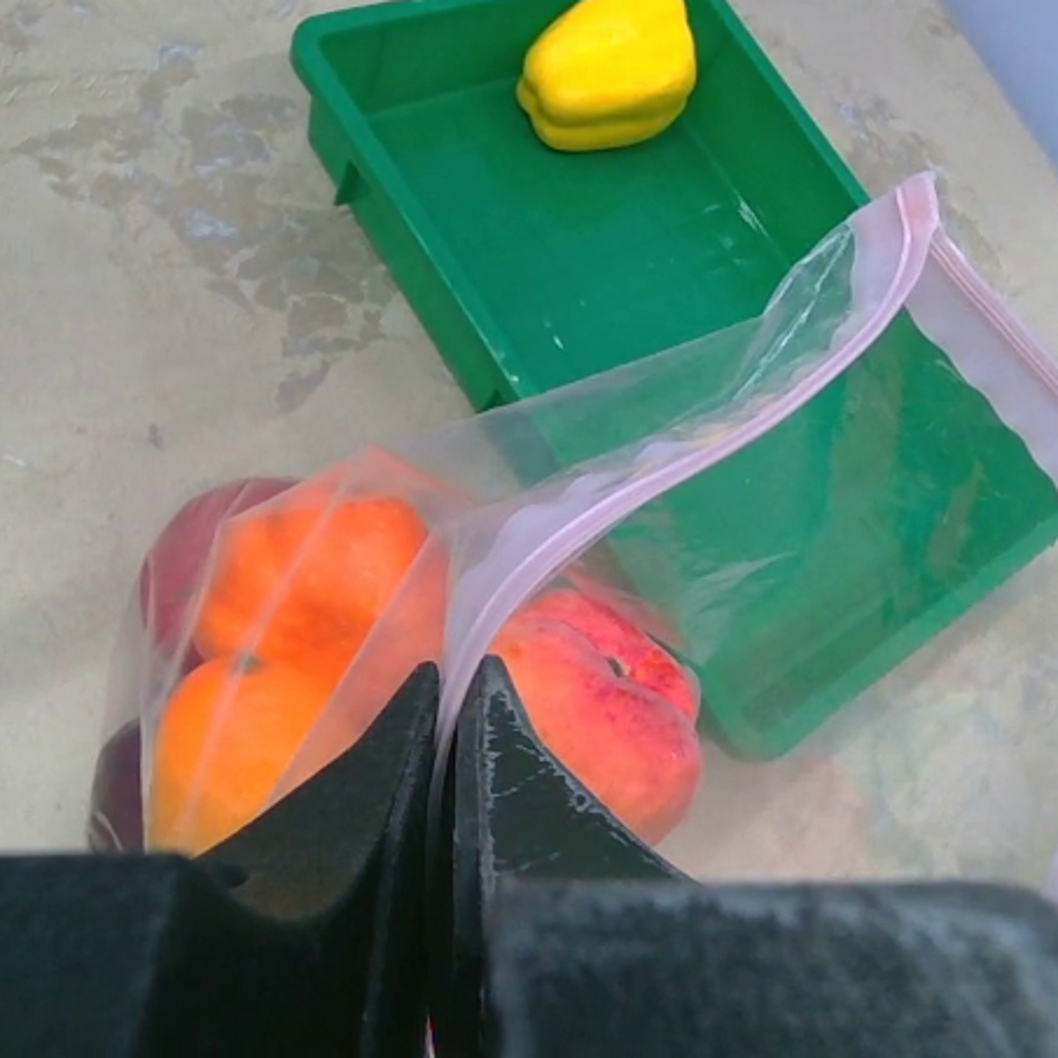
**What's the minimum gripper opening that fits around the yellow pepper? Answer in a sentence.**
The yellow pepper is roughly 9.2 cm across.

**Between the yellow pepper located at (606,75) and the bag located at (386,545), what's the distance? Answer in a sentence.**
The direct distance between the yellow pepper located at (606,75) and the bag located at (386,545) works out to 32.0 cm.

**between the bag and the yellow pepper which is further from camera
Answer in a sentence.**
Checking the bag against the yellow pepper, the farther from the camera turns out to be the yellow pepper.

